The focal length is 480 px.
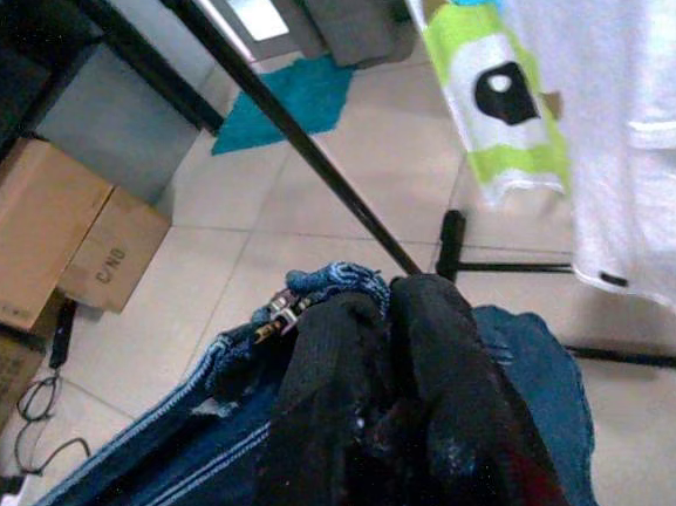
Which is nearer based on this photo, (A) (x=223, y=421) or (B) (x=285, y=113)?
(A) (x=223, y=421)

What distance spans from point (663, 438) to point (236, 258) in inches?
40.82

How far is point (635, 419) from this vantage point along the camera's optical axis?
66.0 centimetres

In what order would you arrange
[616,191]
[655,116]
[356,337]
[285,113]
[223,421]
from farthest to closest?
[285,113]
[616,191]
[655,116]
[223,421]
[356,337]

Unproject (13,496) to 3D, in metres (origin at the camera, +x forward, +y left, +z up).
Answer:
(1.369, 0.932, -0.698)

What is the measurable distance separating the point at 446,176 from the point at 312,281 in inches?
39.32

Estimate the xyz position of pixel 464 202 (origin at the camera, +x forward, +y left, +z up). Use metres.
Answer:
(0.988, -0.268, 0.109)

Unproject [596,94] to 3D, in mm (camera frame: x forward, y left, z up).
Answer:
(307, -173, 106)

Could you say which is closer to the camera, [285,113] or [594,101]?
[594,101]

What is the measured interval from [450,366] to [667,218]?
38.9 centimetres

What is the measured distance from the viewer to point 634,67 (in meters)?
0.258

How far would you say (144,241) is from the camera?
61.61 inches

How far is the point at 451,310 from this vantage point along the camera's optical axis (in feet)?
0.259

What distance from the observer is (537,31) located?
324 mm

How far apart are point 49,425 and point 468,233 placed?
1396 mm

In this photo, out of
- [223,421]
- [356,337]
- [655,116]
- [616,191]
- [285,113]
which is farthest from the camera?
[285,113]

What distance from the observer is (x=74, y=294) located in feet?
4.692

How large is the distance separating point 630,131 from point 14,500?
1.725m

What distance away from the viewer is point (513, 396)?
6.4 cm

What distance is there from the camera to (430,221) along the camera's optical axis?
1.017 meters

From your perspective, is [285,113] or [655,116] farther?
[285,113]

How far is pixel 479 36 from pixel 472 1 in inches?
1.44

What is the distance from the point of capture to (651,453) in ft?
2.081
